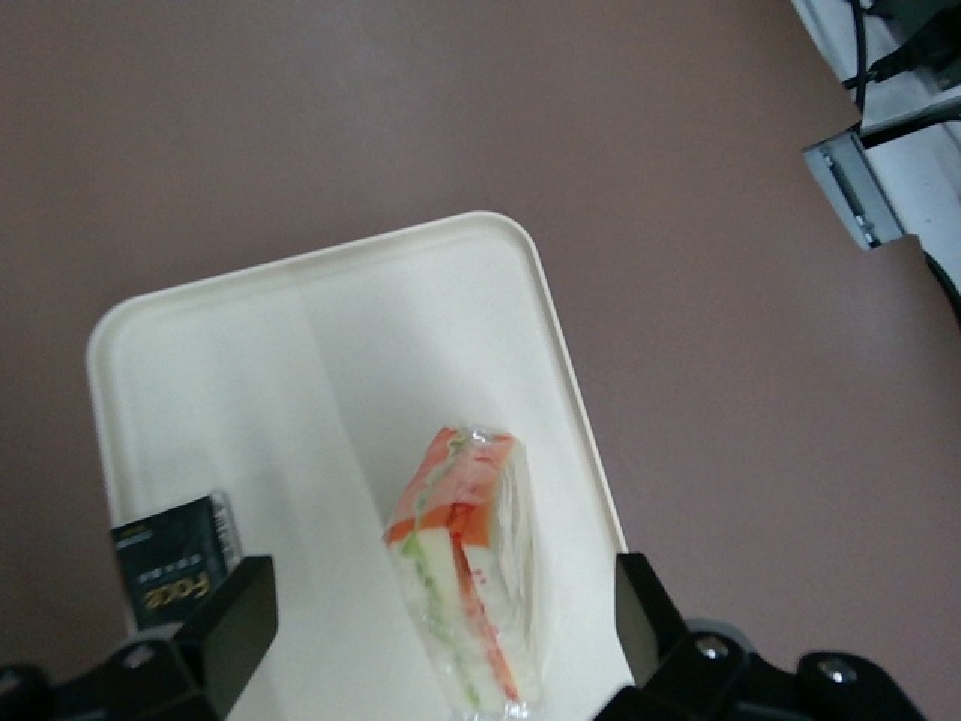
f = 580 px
Q: Give the lateral move that would center the gripper on the small black box at column 173, row 559. Reply in plain English.
A: Approximately 150 millimetres left.
Q: Q: lateral offset of the sandwich at column 469, row 559 from the end effector's fingertips. Reply in plain English.
A: About 3 millimetres right, I think.
Q: If the gripper were to line up with the cream-beige tray at column 271, row 376, would it shift left or right? Reply in plain English.
A: Left.
Q: How far does the arm still need to advance before the fingertips are even with the sandwich at column 469, row 559? Reply in plain English.
A: 61 millimetres forward.
Q: What is the projected distance from the fingertips to the cream-beige tray at column 271, row 376 along the approach direction? Reply in plain English.
A: Around 185 millimetres forward.
